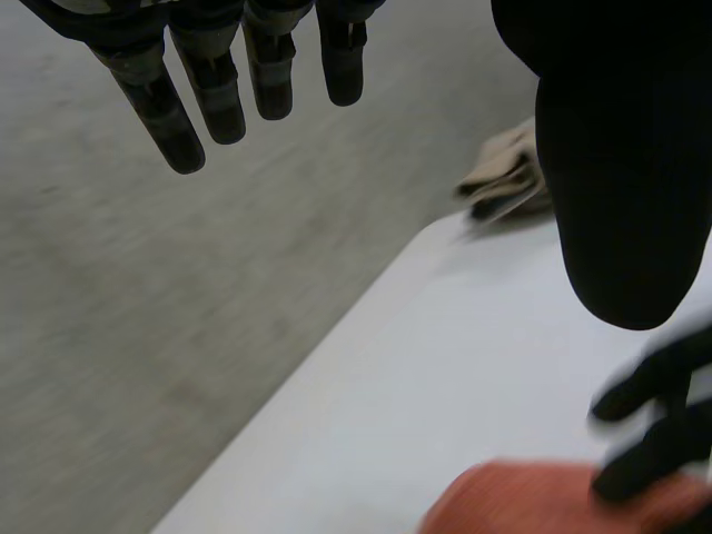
Estimate how far from the lens pixel (610, 330) is. [metres]
Answer: 0.378 m or so.
how far away is the beige garment seen at (505, 179) from the camera in this shot
[metres]
Answer: 0.622 m or so.
How far away from the viewer does pixel (497, 41) sit? [metres]
Answer: Maybe 1.368 m.
From the camera, how far is pixel (63, 132)? [metres]
Answer: That's 0.583 m.
What is the direct line distance between the beige garment seen at (505, 179) and pixel (282, 436)? [metres]
Answer: Roughly 0.468 m.
Taking 0.4 m as the threshold, is pixel (282, 436) beyond it from the camera? True or false?
Answer: True.
